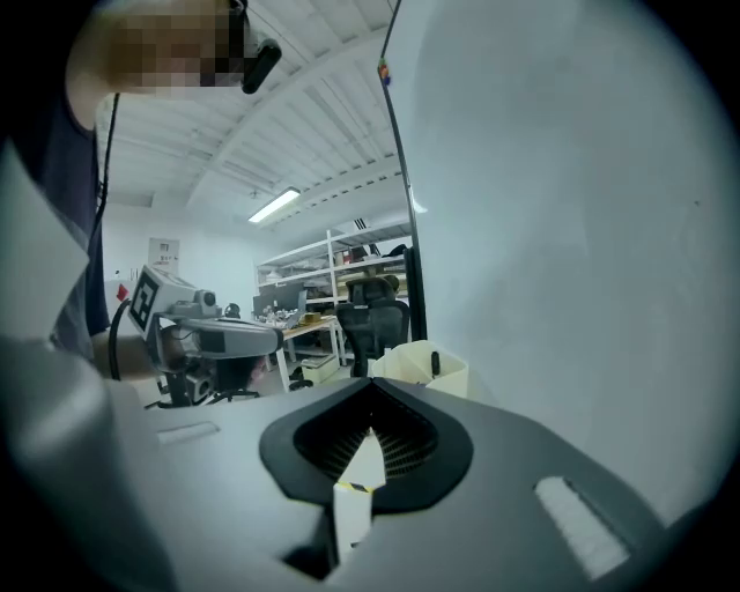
depth of the bin seen at (408, 365)
(in feet) Answer: 0.9
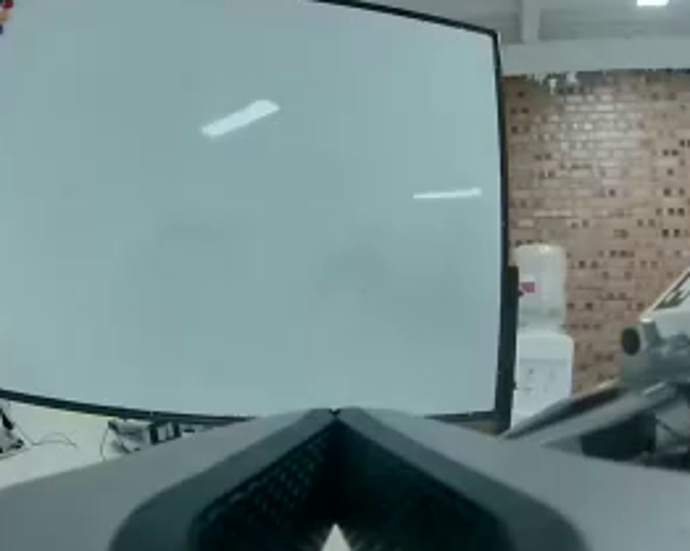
depth of the surface at (151, 98)
(in feet) Answer: 2.2
